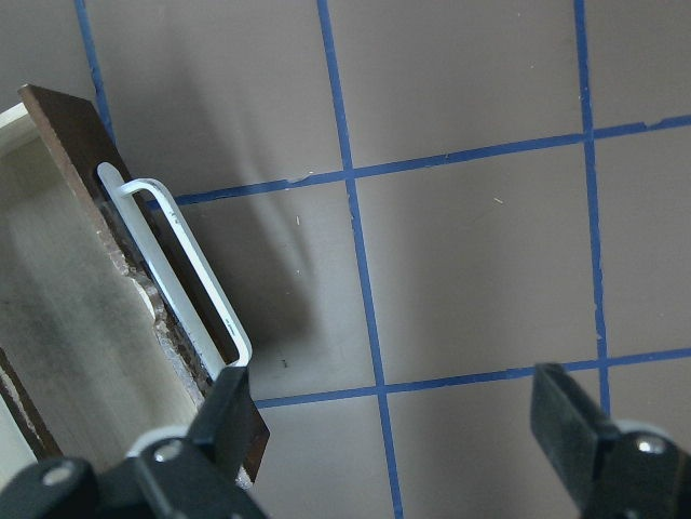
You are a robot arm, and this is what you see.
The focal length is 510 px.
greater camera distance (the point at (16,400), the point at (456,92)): point at (456,92)
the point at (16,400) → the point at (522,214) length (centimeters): 45.5
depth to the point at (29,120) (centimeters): 36.1
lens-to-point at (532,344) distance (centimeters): 53.3
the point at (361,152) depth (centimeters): 50.4
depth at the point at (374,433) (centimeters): 56.1
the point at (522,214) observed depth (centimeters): 50.7
